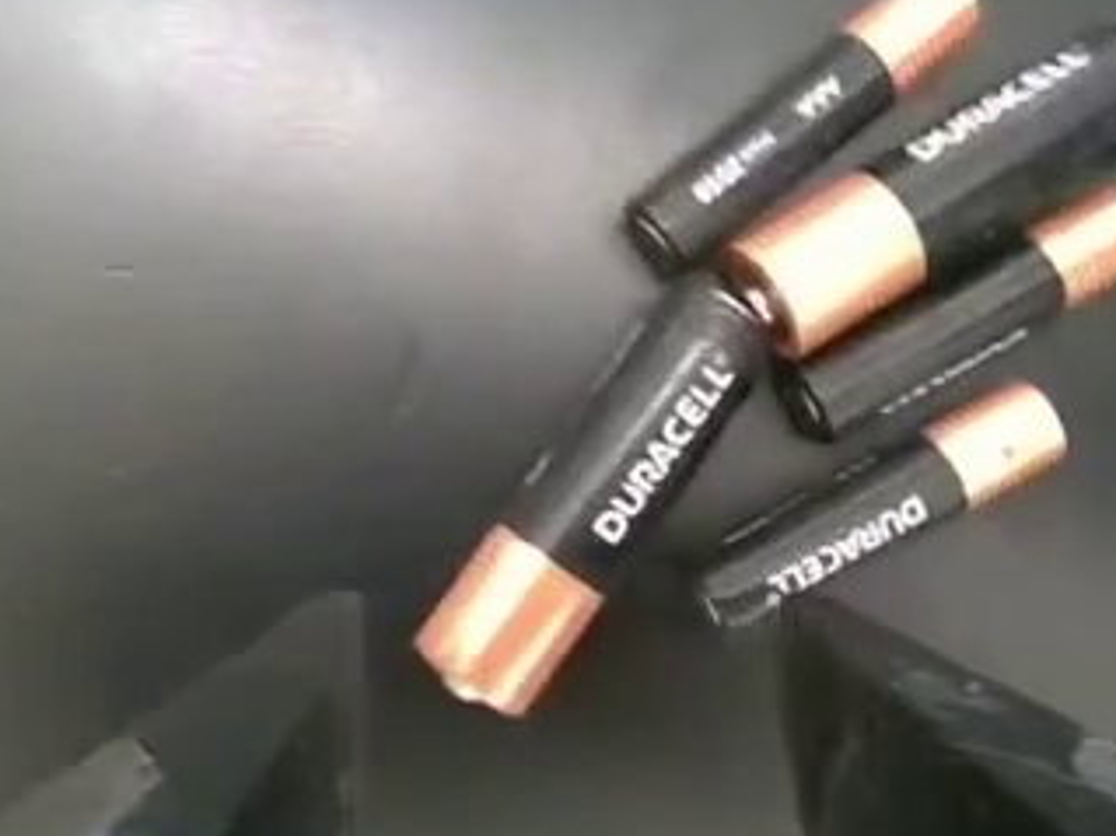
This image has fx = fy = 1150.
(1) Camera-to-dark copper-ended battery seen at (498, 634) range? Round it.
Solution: 13 cm from the camera.
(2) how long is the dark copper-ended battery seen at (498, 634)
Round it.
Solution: Maybe 5 cm.
